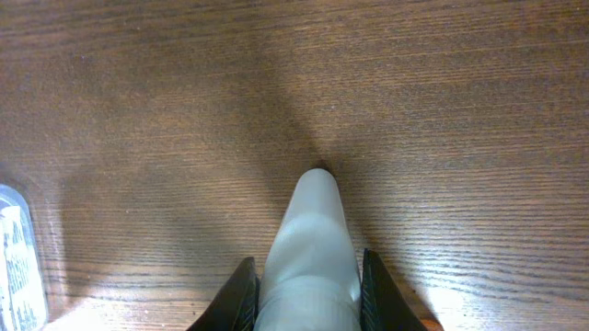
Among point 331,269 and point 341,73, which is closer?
point 331,269

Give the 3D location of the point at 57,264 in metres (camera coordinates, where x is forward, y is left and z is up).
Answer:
(0.210, 0.166, -0.071)

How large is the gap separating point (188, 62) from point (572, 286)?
0.258 meters

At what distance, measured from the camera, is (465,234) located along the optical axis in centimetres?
17.3

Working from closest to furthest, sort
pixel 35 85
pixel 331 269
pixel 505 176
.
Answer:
pixel 331 269 < pixel 505 176 < pixel 35 85

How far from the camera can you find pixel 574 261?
0.169 metres

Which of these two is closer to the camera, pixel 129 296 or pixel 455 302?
pixel 455 302

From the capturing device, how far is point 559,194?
0.535 feet

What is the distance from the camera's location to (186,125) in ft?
0.593

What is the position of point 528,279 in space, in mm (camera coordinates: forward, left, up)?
(173, -139, -67)

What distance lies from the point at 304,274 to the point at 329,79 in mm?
115

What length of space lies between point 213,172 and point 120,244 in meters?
0.086

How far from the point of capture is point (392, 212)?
6.92 inches

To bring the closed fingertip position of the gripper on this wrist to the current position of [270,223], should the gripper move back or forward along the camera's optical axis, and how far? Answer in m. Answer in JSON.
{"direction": "forward", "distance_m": 0.091}

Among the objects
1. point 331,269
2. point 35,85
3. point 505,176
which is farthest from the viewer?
point 35,85

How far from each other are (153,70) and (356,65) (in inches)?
4.69

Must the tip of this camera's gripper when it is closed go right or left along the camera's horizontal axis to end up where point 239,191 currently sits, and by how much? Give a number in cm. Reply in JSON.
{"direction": "left", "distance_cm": 3.2}

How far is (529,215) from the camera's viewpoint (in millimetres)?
167

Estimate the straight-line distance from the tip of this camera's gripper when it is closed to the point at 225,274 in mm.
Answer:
116

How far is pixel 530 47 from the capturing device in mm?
152

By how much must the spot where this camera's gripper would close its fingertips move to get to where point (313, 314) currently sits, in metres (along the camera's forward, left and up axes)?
(-0.022, -0.005, -0.002)

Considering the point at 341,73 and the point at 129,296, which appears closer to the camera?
the point at 341,73

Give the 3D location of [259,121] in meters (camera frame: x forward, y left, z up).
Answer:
(0.175, 0.019, 0.025)

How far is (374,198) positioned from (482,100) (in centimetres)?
7.8

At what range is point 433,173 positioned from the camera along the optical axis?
0.554 feet

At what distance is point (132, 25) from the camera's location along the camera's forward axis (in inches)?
6.85

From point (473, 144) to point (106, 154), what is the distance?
221 millimetres
